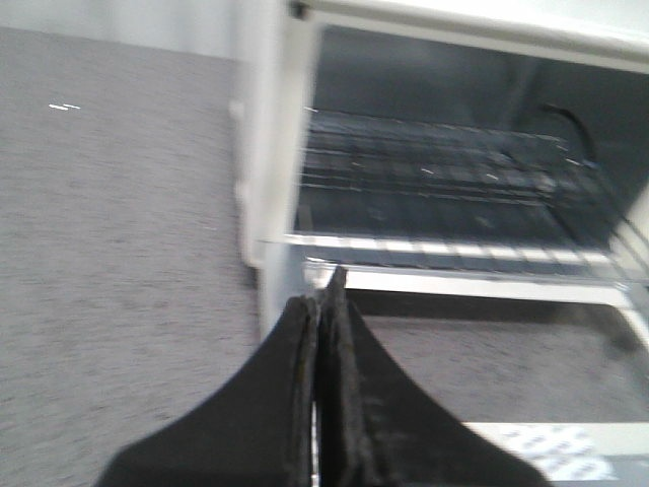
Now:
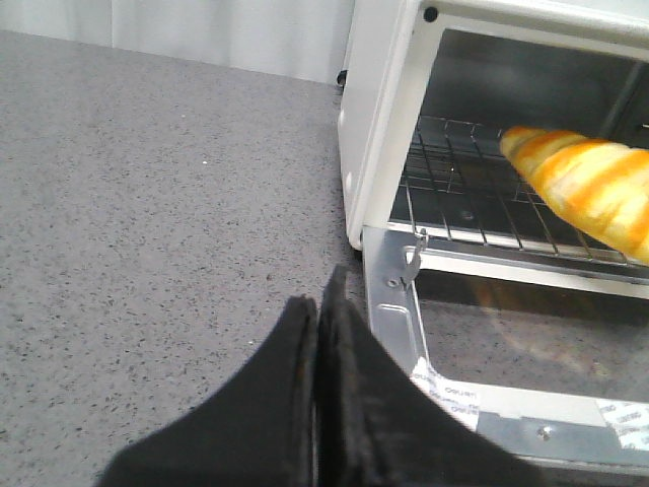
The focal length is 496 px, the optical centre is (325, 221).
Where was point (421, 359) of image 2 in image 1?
hidden
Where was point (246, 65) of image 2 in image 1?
[136, 39]
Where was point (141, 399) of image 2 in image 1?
out of view
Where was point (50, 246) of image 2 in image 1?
out of view
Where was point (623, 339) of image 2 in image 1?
[529, 337]
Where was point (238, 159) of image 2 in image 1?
[124, 159]
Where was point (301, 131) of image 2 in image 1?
[200, 119]
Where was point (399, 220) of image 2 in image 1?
[300, 231]
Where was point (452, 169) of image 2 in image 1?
[361, 162]
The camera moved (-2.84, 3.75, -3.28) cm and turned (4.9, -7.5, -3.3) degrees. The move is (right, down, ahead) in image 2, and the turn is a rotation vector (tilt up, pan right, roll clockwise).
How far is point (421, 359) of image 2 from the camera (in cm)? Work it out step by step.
Match in image 1: hidden, so can't triangulate
Estimated depth ≈ 26.8 cm
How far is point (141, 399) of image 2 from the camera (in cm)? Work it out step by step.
Match in image 1: out of view, so can't triangulate
Estimated depth ≈ 26.6 cm
